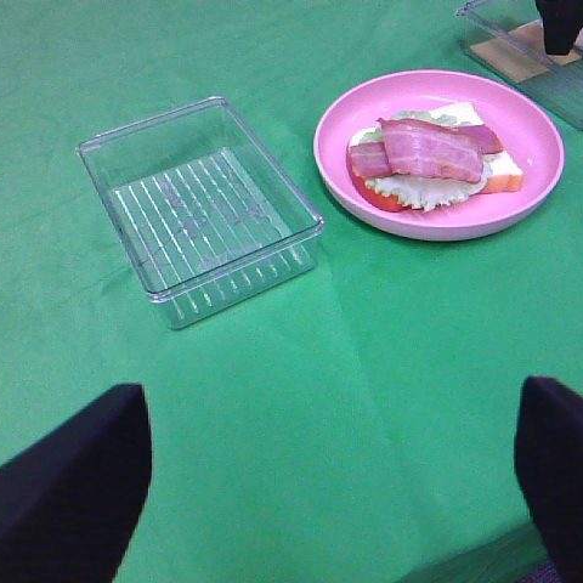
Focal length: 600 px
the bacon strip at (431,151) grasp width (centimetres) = 4.5
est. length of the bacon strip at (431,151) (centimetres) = 8.1
